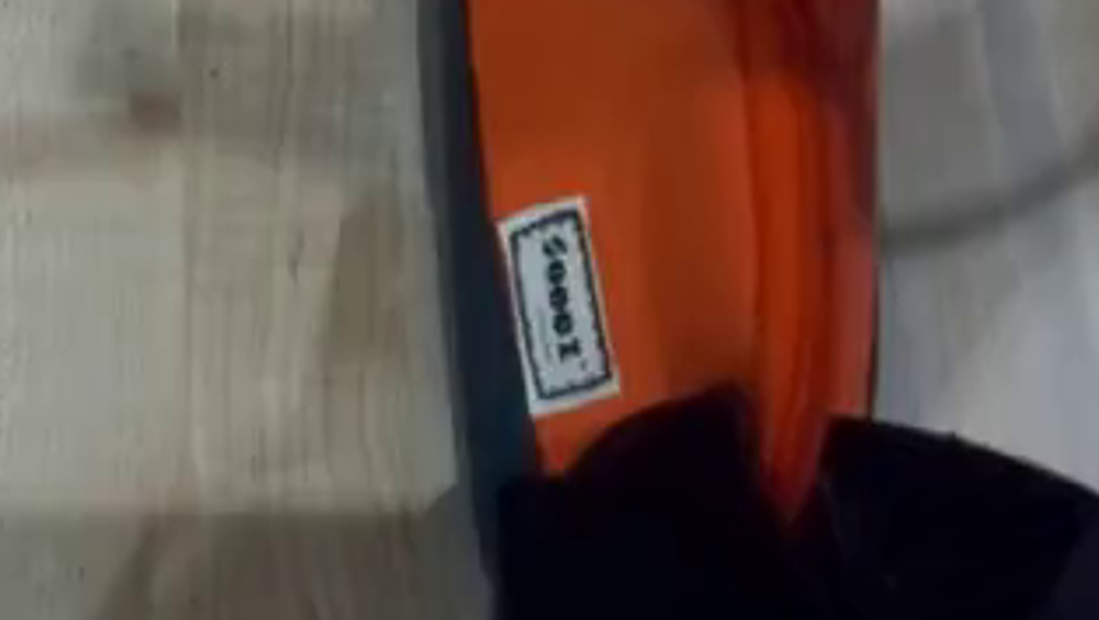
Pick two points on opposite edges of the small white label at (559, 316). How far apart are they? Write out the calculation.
Real span ≈ 3.6 cm
Opposite edges: (539, 208), (576, 407)
Apparent span = √((576 − 539)² + (407 − 208)²) = 202 px
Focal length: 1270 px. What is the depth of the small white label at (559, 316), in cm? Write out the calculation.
Depth = focal length × real span / apparent span = 1270 × 3.6 / 202 = 22.6 cm
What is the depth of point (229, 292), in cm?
26.6
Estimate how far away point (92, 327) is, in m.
0.260
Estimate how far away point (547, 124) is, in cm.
20.3
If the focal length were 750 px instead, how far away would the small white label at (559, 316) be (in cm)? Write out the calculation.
Depth = focal length × real span / apparent span = 750 × 3.6 / 202 = 13.4 cm
